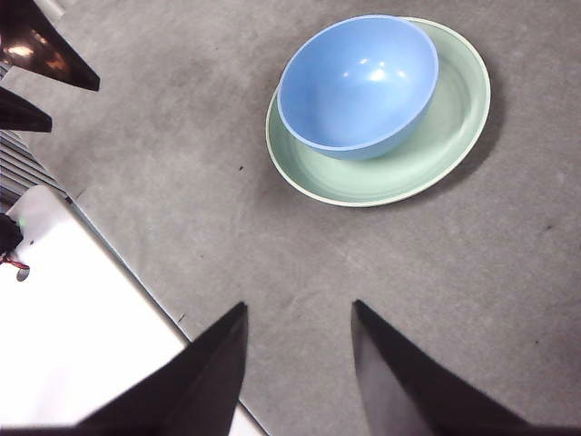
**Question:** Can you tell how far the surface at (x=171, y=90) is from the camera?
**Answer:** around 50.5 cm

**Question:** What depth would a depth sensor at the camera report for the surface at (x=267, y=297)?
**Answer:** around 35.8 cm

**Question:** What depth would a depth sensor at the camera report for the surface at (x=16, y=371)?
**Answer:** around 41.6 cm

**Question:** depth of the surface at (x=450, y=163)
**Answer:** around 33.0 cm

